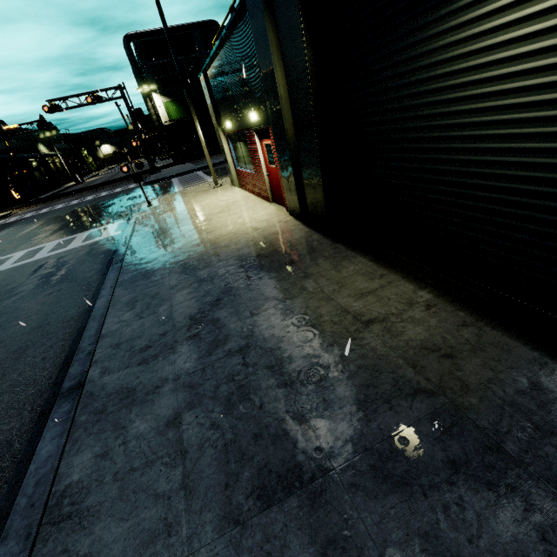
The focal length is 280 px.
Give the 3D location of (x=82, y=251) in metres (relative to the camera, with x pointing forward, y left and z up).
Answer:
(11.13, 7.85, 1.10)

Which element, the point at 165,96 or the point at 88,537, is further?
the point at 165,96

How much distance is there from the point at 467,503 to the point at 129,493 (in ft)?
9.07

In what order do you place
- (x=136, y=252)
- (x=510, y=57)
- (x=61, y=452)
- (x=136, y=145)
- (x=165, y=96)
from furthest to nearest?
1. (x=165, y=96)
2. (x=136, y=145)
3. (x=136, y=252)
4. (x=61, y=452)
5. (x=510, y=57)

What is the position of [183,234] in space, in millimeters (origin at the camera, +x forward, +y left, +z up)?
(9102, 3114, 1436)

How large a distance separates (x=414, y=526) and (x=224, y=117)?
13.7 metres

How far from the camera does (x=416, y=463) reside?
2.23m

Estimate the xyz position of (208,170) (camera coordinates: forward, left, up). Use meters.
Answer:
(26.28, 6.61, 10.23)

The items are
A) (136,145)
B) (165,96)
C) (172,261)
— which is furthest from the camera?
(165,96)

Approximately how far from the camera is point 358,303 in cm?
412

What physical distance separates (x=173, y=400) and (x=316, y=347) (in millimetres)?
1837

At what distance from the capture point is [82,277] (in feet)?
27.9

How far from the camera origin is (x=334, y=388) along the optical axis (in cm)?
298

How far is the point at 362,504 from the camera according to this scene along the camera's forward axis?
2.09 meters

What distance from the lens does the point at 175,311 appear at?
5070 millimetres

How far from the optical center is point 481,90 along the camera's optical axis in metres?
3.00

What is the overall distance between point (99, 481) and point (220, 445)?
1196mm

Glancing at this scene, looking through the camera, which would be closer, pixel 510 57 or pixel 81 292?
pixel 510 57

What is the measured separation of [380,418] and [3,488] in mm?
4206

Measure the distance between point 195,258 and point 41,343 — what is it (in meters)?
3.57

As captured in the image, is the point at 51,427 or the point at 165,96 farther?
the point at 165,96

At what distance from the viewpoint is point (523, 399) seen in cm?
247

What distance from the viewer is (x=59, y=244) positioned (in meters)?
13.0
